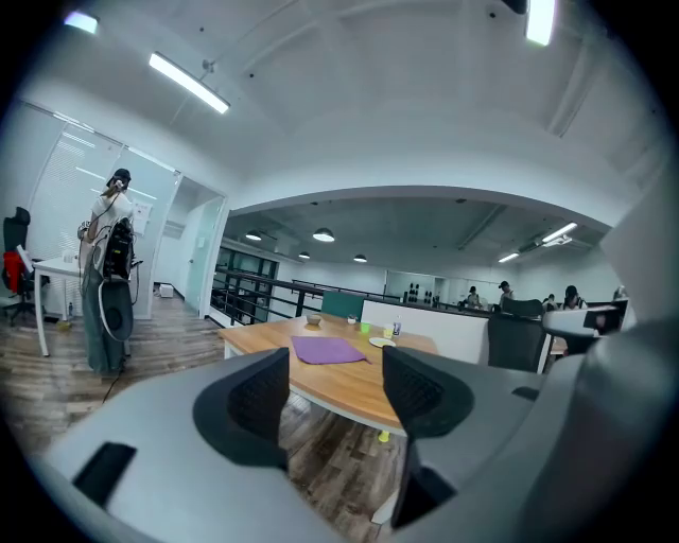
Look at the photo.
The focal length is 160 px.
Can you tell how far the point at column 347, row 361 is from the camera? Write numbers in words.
Two feet
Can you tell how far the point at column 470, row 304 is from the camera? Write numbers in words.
Twelve feet
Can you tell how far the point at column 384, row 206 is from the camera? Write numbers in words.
Eleven feet
